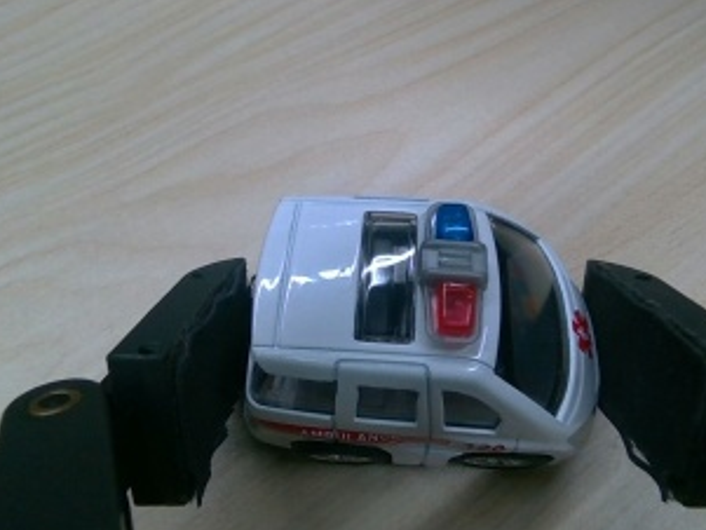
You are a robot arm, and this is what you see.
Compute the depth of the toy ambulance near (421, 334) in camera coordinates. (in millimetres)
75 millimetres.

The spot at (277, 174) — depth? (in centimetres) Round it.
13 centimetres.

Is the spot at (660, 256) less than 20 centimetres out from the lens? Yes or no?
Yes.

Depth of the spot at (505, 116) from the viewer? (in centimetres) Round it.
14 centimetres.

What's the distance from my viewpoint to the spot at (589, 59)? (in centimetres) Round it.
15 centimetres.

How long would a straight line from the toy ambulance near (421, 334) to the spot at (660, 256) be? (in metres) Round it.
0.08 metres.

